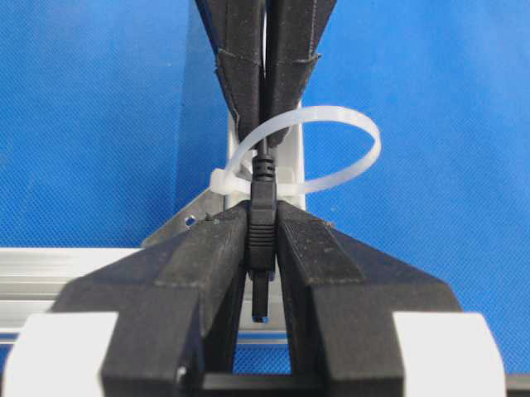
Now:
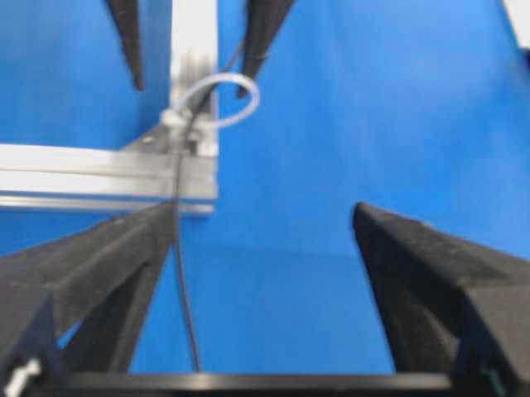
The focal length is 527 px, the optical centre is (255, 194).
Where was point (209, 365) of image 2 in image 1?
out of view
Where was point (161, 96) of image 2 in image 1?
[214, 128]
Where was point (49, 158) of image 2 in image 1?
[14, 267]
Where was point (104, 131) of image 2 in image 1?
[123, 194]
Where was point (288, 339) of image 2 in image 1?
out of view
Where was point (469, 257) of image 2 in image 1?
on the gripper
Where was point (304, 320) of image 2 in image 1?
out of view
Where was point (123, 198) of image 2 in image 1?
hidden
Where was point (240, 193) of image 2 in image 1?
hidden
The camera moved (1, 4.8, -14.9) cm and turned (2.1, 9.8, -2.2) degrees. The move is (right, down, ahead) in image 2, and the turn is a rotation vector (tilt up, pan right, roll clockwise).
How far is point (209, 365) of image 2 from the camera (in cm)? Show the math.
Same point in image 1: out of view, so can't triangulate
Depth ~ 29.8 cm
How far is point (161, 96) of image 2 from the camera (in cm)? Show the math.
Same point in image 1: (214, 128)
Lens distortion: small
Without the rotation = (214, 128) rotated by (-2.1, -9.8, 2.2) degrees = (124, 143)
Disparity in y = 143 - 96 = 47 px
Pixels from centre = 143 - 194 = -51 px
Depth = (focal length * move down - pixels from centre * move ahead) / disparity = (527 * 4.8 - (-51) * (-14.9)) / 47 = (2529.6 - 759.9) / 47 = 1769.7 / 47 = 37.7 cm
